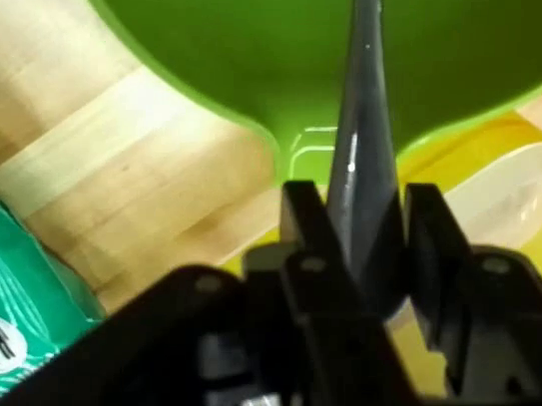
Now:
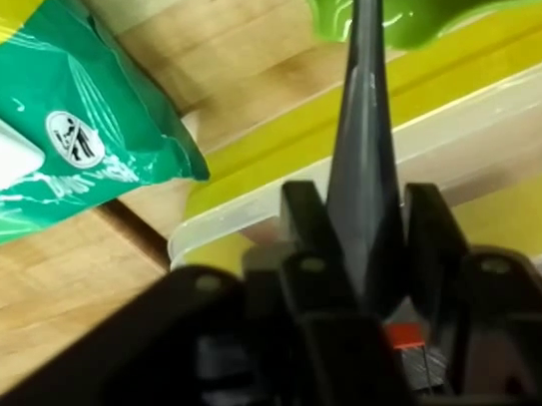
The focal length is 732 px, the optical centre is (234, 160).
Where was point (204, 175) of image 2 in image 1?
hidden
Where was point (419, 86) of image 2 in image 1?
hidden
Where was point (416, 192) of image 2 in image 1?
on the gripper
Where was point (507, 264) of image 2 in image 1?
on the gripper
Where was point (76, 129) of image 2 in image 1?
out of view
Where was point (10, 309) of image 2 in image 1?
out of view
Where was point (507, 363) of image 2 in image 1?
on the gripper
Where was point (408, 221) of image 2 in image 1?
on the gripper
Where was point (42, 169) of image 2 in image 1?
out of view
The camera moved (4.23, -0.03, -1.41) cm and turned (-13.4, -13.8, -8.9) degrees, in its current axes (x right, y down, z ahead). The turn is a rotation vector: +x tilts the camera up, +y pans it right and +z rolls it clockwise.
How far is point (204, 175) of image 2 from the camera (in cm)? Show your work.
In image 1: hidden, so can't triangulate
Depth by eye ≈ 34.6 cm
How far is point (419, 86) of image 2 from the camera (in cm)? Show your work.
In image 1: hidden, so can't triangulate
Depth by eye ≈ 29.3 cm
